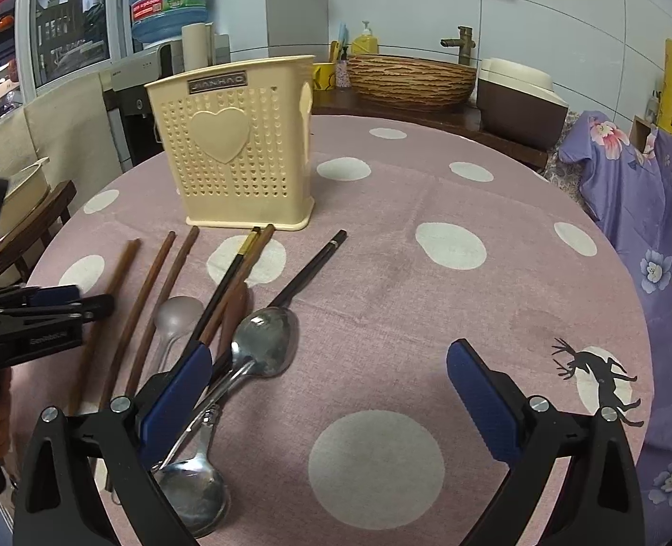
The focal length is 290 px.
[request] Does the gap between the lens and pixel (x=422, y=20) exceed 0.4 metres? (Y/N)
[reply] Y.
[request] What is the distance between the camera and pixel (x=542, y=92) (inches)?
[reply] Maybe 15.9 inches.
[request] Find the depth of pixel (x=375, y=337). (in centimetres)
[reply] I'd say 18.6 centimetres.
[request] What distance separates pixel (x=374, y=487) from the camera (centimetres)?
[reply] I'd say 11.8 centimetres.
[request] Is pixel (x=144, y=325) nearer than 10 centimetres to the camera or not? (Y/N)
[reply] N.
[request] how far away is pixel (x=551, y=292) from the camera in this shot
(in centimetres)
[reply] About 20.9 centimetres.
